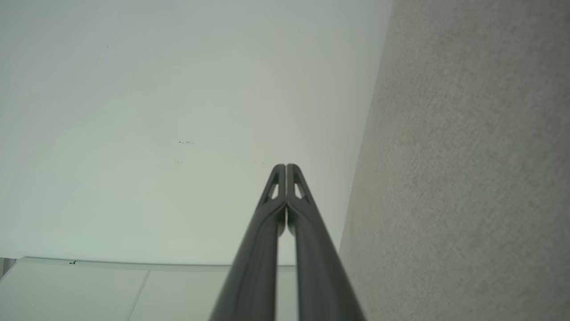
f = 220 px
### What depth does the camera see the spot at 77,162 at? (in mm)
600 mm.

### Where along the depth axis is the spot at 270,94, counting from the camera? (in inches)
20.6 in.

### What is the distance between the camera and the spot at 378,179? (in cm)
29.2 cm.

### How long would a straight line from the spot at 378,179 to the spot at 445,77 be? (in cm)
15.2 cm.

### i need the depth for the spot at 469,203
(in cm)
15.4 cm.

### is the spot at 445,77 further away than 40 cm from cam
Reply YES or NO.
NO.

